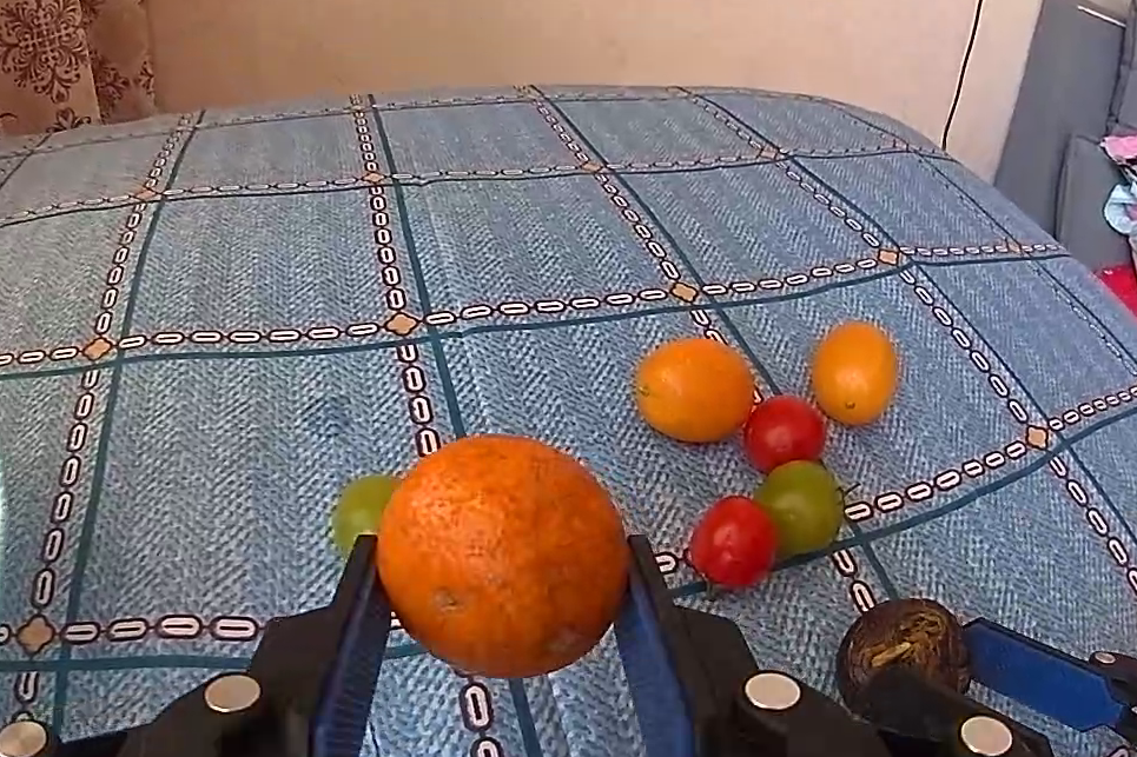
width of the large orange at pixel (501, 558)?
Answer:
37 mm
I want to know how far the large orange at pixel (501, 558) is from the camera.
Answer:
97 mm
